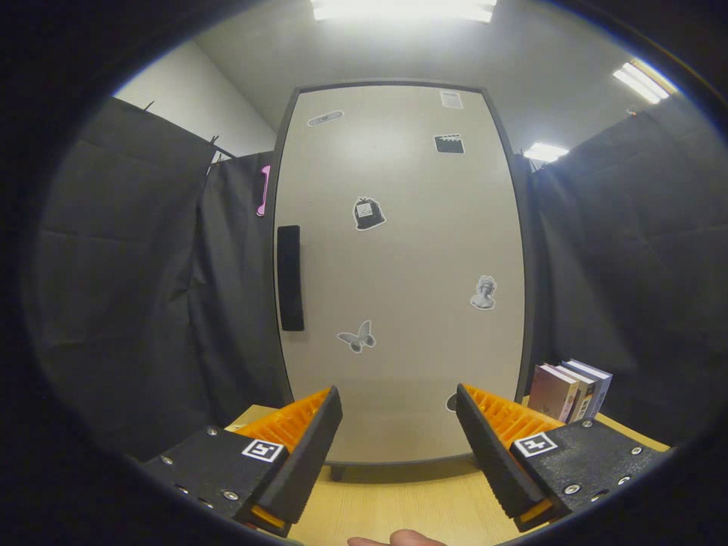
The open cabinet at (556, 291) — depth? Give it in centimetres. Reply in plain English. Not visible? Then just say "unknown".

unknown

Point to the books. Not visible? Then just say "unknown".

(570, 389)

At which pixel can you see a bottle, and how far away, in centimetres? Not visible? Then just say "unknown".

unknown

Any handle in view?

Yes.

